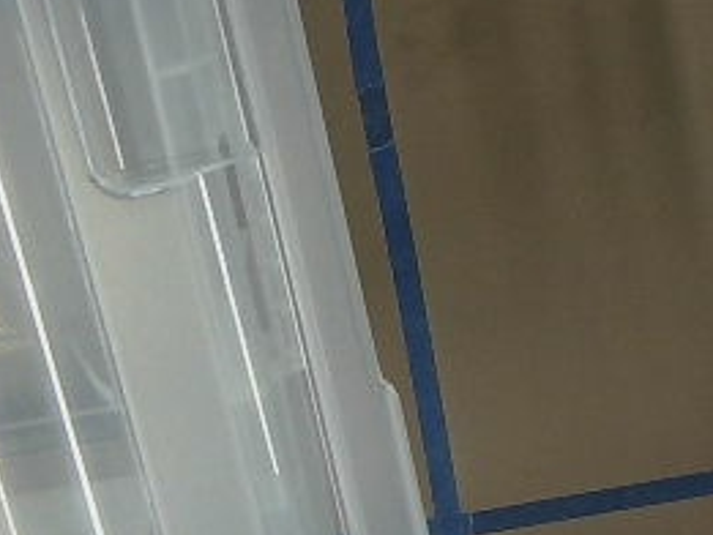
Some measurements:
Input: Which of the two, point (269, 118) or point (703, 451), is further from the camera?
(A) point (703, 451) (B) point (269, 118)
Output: A
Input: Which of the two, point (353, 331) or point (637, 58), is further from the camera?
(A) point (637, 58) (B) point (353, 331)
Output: A
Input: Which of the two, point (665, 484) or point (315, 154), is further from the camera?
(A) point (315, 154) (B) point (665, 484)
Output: B
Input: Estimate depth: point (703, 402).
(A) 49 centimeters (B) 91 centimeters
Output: A
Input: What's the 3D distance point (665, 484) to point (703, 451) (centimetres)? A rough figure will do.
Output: 2 centimeters
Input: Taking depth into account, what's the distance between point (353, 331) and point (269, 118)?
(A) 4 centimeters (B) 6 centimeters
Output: B
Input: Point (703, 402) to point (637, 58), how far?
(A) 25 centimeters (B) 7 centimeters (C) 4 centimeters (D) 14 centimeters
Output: D
